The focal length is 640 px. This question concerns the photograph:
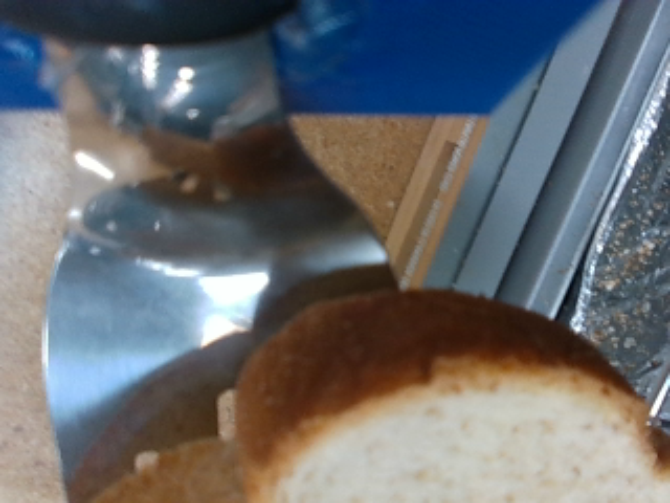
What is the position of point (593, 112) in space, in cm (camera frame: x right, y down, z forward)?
(7.2, -3.9, 18.6)

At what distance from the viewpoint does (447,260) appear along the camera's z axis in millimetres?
195

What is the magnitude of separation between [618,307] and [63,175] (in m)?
0.19

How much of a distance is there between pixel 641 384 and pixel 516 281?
83 mm

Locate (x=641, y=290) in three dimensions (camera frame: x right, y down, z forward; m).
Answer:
(0.103, 0.014, 0.224)

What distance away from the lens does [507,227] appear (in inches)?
7.62

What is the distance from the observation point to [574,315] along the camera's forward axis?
187mm

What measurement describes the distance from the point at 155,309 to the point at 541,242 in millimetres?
137

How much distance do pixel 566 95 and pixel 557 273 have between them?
5.2 centimetres

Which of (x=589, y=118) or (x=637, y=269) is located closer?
(x=589, y=118)

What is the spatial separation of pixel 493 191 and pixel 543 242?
21 mm

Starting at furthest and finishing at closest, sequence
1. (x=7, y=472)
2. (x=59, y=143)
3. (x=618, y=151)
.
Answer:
(x=7, y=472) > (x=59, y=143) > (x=618, y=151)

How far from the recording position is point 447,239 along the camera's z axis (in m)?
0.19

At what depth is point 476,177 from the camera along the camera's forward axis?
0.19m

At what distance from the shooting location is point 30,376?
8.85 inches

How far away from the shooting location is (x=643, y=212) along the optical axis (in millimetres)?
215

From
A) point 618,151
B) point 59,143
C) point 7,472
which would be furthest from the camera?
point 7,472

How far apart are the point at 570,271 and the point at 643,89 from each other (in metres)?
0.06

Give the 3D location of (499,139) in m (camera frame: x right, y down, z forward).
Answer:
(0.046, -0.032, 0.190)

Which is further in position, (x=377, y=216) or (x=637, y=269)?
(x=377, y=216)

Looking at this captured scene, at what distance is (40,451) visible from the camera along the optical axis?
0.23 metres

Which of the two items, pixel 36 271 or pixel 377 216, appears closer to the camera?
pixel 36 271

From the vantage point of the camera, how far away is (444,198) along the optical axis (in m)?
0.19
